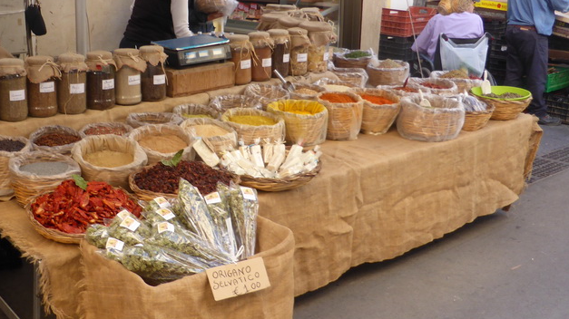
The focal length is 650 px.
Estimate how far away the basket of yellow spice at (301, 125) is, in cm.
352.9
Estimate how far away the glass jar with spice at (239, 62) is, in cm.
416.4
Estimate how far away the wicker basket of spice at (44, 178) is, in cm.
286.5
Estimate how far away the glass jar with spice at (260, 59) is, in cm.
425.8
